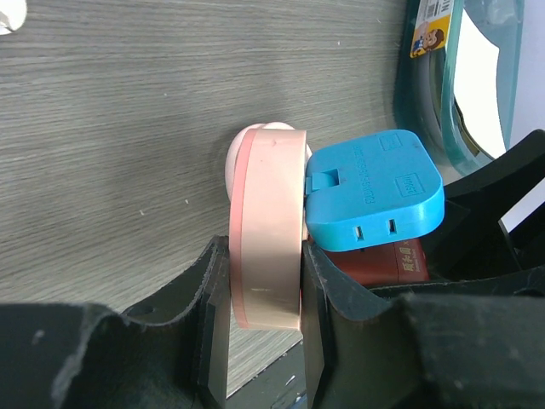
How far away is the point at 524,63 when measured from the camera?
0.58 meters

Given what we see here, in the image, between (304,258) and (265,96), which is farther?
(265,96)

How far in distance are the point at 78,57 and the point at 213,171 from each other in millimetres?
115

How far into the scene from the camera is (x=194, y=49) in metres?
0.25

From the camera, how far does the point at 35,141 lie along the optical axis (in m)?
0.19

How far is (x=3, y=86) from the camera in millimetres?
177

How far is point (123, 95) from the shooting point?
21.8cm

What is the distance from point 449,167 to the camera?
58.3 centimetres

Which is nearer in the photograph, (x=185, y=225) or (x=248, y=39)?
(x=185, y=225)

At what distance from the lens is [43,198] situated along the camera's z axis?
19.1cm

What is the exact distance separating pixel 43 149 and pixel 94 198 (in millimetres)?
39

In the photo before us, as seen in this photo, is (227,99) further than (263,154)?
Yes

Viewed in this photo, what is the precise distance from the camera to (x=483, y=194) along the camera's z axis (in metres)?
0.18

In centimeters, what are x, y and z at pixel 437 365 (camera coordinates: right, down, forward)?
(1.8, 1.7, 3.6)

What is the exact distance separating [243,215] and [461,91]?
0.40 meters

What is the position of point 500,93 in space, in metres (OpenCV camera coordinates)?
(0.372, -0.185, 0.542)

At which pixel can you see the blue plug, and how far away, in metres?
(375, 192), 0.134 metres

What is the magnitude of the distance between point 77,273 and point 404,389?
214 mm
